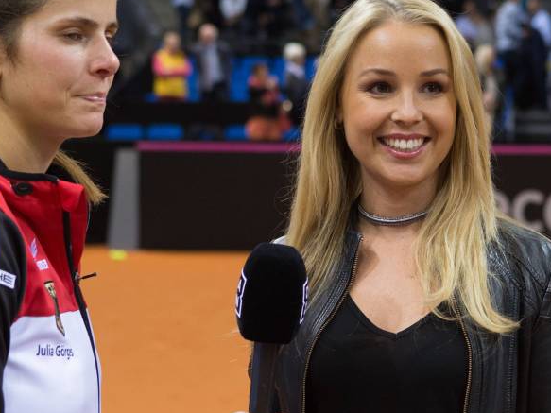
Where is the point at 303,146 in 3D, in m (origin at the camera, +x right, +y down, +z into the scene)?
(0.07, -0.15, 2.90)

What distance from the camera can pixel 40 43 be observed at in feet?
6.83

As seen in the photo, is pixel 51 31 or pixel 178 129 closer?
pixel 51 31

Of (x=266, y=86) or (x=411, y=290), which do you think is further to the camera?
(x=266, y=86)

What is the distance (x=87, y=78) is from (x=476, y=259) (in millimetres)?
988

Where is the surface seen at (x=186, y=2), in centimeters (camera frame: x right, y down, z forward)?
(-163, -375, 2163)

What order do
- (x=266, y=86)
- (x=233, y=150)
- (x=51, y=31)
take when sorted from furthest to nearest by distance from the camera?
(x=266, y=86)
(x=233, y=150)
(x=51, y=31)

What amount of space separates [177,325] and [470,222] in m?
8.22

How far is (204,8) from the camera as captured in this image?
21.3 meters

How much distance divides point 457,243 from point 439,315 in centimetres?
19

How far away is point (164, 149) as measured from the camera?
15441mm

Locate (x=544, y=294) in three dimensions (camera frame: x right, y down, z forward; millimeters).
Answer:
(585, 191, 2535)

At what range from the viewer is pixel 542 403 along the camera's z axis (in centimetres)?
249

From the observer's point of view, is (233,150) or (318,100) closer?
(318,100)

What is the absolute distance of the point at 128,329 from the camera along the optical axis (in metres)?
10.5

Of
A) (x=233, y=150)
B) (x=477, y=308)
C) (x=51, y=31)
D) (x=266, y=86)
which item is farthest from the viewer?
(x=266, y=86)

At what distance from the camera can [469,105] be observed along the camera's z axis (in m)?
2.69

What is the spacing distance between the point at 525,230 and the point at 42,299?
1222 millimetres

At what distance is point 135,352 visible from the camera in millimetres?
9610

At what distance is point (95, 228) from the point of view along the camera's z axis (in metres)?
16.0

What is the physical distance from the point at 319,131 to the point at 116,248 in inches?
515

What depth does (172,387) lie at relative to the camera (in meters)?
8.43

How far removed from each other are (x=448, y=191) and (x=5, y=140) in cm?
110
